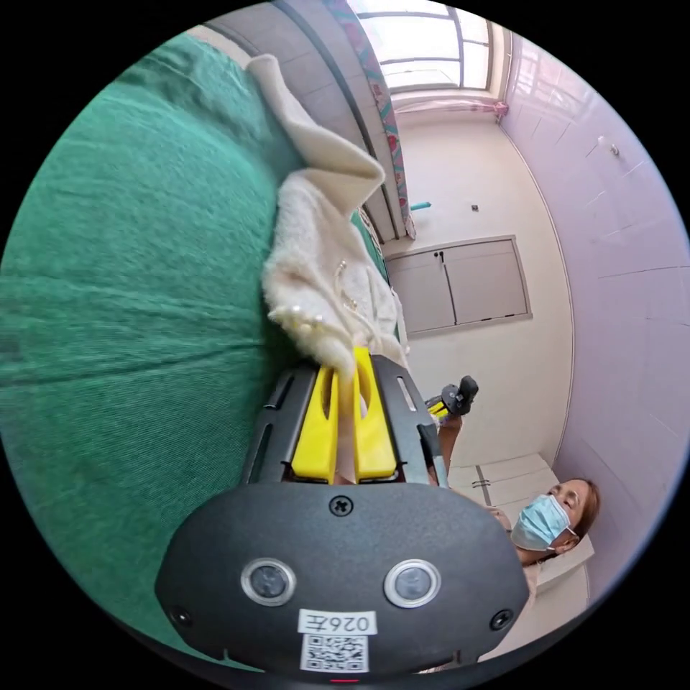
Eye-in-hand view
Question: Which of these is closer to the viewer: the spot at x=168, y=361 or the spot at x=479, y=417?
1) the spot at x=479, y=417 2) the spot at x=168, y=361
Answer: 2)

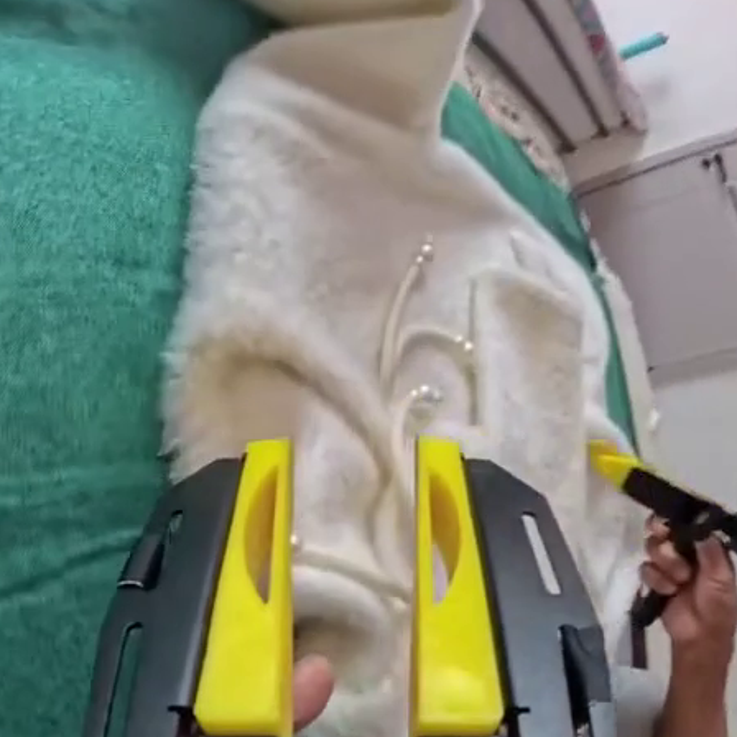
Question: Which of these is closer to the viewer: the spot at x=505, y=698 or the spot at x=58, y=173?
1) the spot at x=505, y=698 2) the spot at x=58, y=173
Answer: 1)

